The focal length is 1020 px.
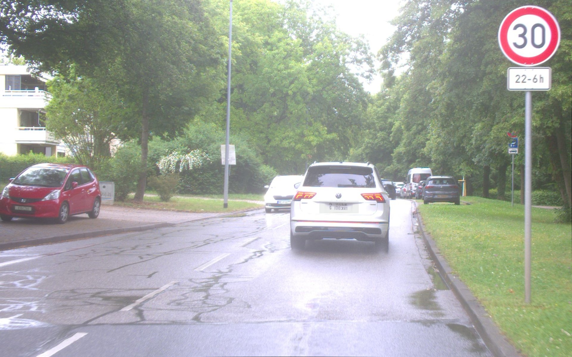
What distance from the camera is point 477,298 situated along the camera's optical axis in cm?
1071

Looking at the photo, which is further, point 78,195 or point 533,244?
point 78,195

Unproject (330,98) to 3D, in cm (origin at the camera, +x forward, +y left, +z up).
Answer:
(7113, -326, 533)

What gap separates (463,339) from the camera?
8.92 metres

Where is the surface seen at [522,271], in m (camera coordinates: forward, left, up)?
(13.49, -3.15, -1.27)

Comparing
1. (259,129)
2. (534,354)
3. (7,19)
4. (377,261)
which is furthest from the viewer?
(259,129)

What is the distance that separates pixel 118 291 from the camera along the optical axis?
1204cm

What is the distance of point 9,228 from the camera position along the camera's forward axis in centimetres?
2392

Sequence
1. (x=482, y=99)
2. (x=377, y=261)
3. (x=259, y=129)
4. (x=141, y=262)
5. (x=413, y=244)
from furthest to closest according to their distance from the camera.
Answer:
(x=259, y=129), (x=482, y=99), (x=413, y=244), (x=377, y=261), (x=141, y=262)

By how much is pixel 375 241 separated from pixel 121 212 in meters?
15.3

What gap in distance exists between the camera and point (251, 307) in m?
10.8

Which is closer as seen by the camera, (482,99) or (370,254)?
(370,254)

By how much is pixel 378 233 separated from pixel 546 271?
14.2 feet

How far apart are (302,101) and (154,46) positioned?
4007 cm

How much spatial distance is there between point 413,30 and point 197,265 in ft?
61.7

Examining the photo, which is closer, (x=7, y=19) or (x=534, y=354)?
(x=534, y=354)

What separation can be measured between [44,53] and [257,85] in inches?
1654

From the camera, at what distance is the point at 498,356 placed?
8.13m

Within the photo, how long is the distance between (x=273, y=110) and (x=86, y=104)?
27694 mm

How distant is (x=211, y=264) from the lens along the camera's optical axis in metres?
15.5

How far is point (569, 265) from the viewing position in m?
13.7

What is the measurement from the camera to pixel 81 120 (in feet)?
138

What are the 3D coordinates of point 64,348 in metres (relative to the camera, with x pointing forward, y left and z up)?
(8.17, 1.76, -1.38)
